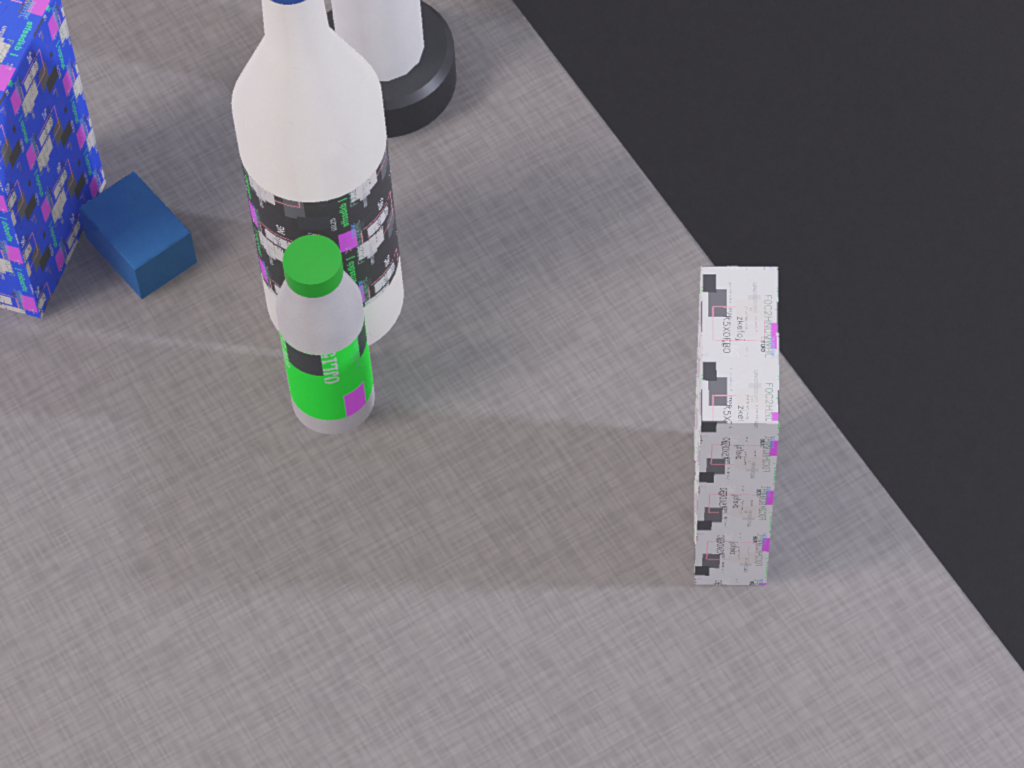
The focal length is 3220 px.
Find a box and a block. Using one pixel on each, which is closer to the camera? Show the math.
Box: at (735, 424), depth ≈ 154.3 cm
Block: at (138, 235), depth ≈ 177.3 cm
Comparison: 154.3 < 177.3
Closer to the camera: box
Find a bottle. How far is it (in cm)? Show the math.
Position in the image: (324, 338)
Edges: (281, 340), (365, 327)
Apparent span = √((365 − 281)² + (340 − 327)²) = 85 px
Real span ≈ 4.4 cm
Depth = focal length × real span / apparent span = 3220 × 4.4 / 85 = 166.7 cm
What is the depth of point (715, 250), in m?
2.700
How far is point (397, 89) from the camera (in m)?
1.815
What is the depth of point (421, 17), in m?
1.840
